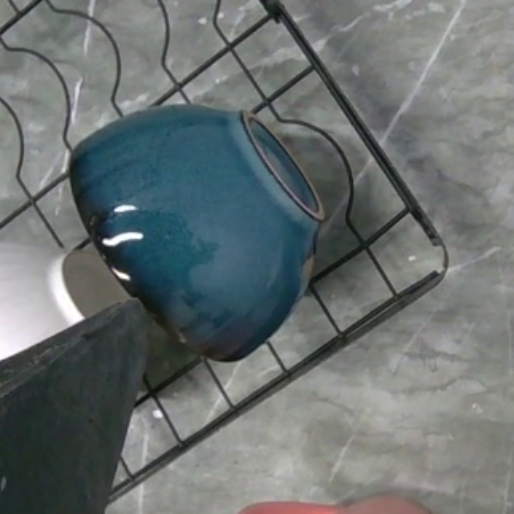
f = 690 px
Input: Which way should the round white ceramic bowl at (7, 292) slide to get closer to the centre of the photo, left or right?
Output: right
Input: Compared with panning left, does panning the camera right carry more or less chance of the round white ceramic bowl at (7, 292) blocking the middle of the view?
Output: less
